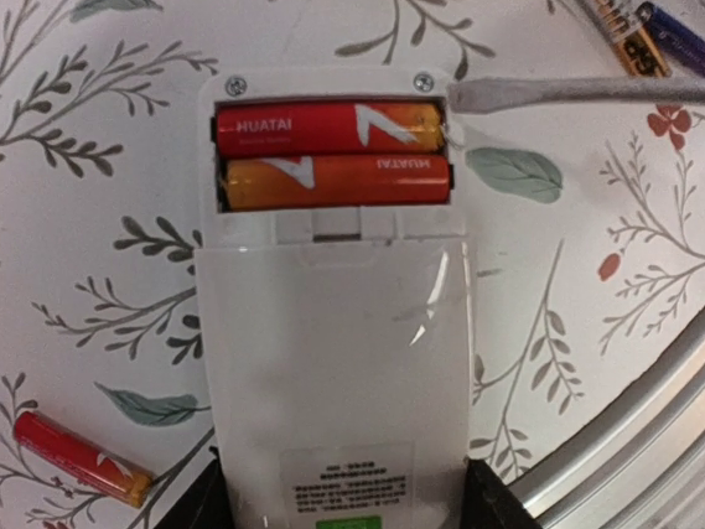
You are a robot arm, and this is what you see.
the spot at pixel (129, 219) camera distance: 89 millimetres.
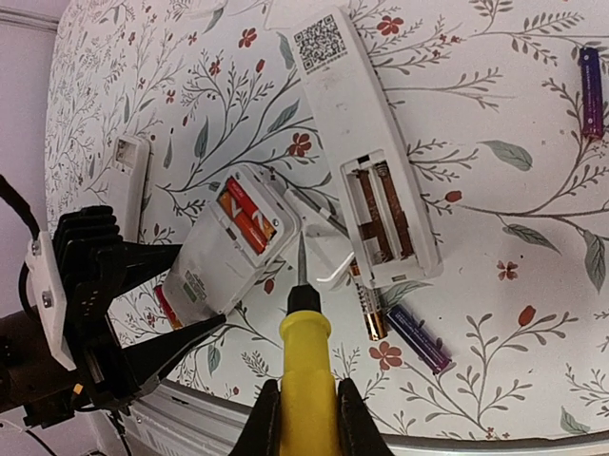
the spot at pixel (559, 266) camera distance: 120 millimetres.
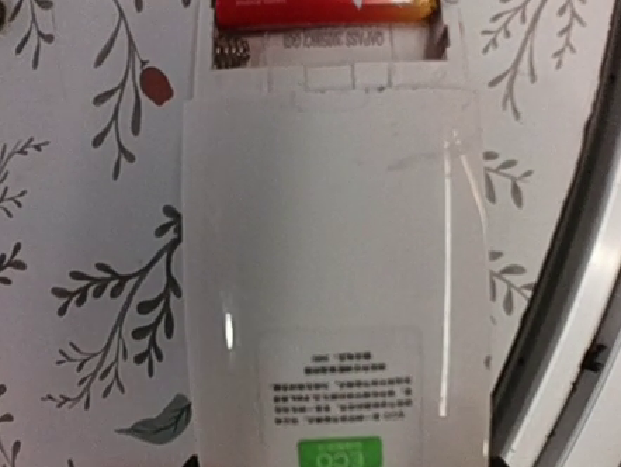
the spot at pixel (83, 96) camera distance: 111 millimetres.
